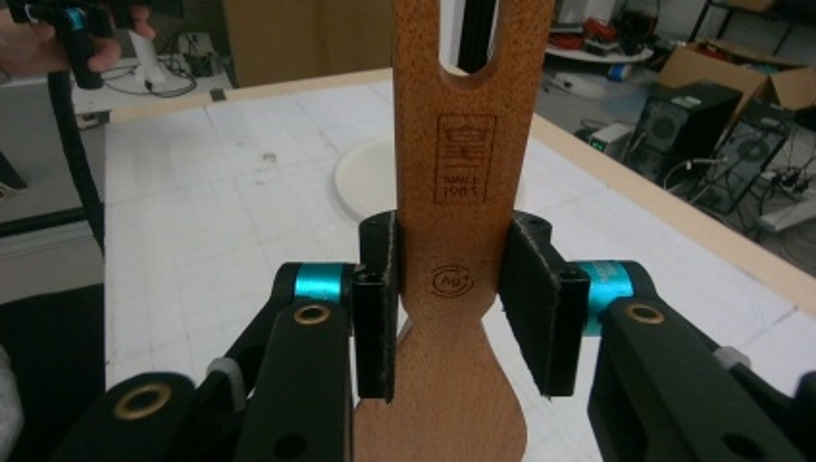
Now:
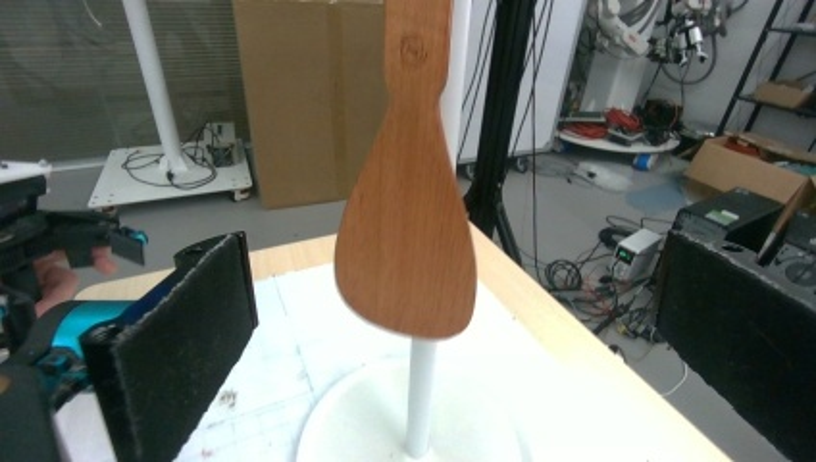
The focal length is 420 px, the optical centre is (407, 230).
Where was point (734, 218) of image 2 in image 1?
[696, 103]
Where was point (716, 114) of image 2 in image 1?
[689, 24]
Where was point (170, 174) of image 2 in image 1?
[148, 83]
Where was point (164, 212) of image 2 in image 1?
hidden
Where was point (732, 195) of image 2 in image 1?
[697, 86]
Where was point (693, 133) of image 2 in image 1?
[667, 44]
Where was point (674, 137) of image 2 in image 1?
[648, 47]
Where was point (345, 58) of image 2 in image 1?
out of view
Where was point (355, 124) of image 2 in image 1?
[335, 26]
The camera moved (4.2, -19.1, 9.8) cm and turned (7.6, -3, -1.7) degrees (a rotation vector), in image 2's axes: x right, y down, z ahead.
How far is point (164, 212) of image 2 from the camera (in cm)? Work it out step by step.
Match in image 1: hidden, so can't triangulate
Depth: about 189.9 cm
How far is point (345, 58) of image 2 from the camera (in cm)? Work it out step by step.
Match in image 1: out of view, so can't triangulate
Depth: about 174.5 cm
